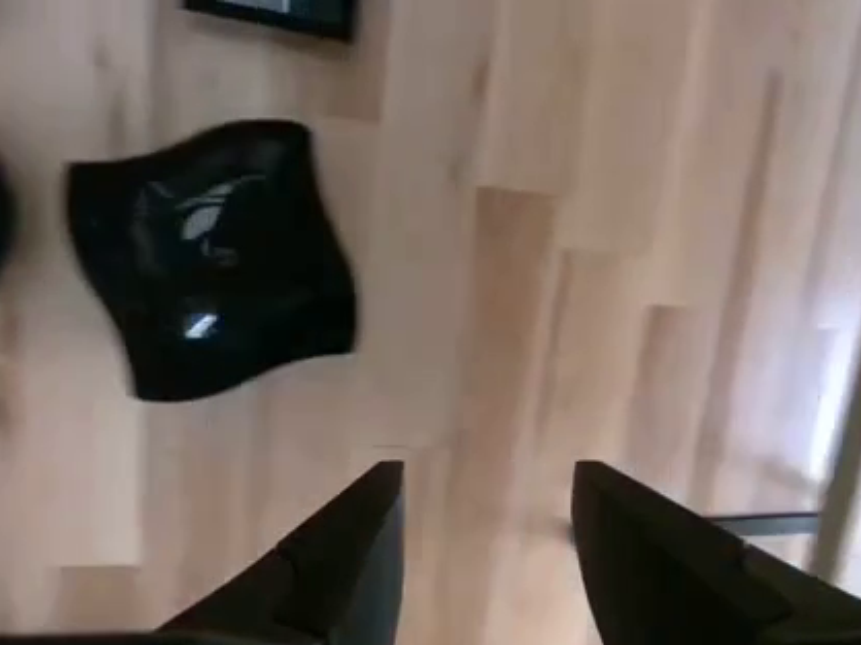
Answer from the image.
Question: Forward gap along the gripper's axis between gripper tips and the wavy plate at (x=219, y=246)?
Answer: approximately 144 mm

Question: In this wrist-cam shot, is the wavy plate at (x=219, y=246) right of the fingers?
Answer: nope

